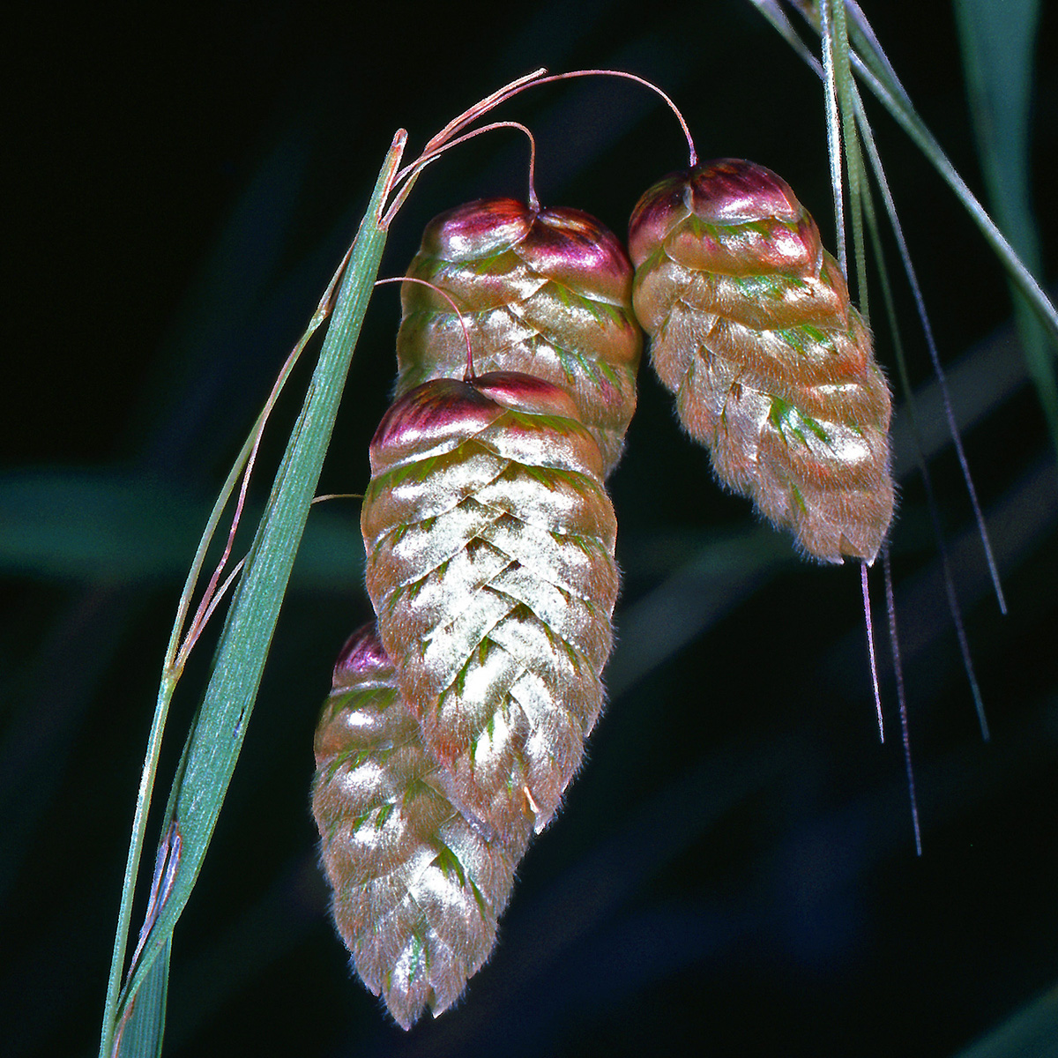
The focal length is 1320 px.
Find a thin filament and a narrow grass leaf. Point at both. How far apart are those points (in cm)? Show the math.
Thin filament: pixel (930, 345), depth ≈ 5.0 cm
Narrow grass leaf: pixel (263, 588), depth ≈ 4.4 cm
Difference in the image plane ≈ 2.6 cm
Depth difference = 5.0 − 4.4 = 0.6 cm
Straight-line distance = √(difference in the image plane² + depth difference²) = √(2.6² + 0.6²) = 2.7 cm
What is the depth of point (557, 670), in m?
0.04
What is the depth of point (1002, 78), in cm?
5.7
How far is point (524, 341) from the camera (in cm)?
4.9
